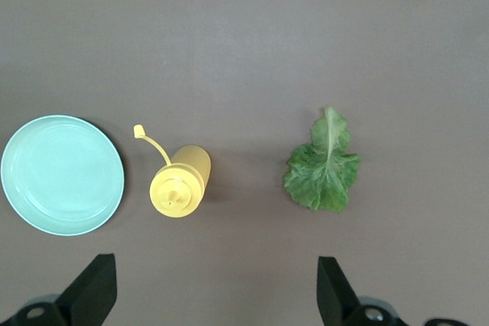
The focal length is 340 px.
From the camera's point of view, which way should the gripper move to get away from the green lettuce leaf, left or right?
(a) left
(b) right
Answer:
a
If the photo were rotated 180 degrees, which side of the green lettuce leaf would the yellow squeeze bottle located at (x=178, y=186) be on, left or right?
(a) left
(b) right
Answer:
b
If the yellow squeeze bottle located at (x=178, y=186) were moved to the opposite side of the gripper, would it then be to the right of the gripper from the camera's view?
(a) yes
(b) no
Answer:
a
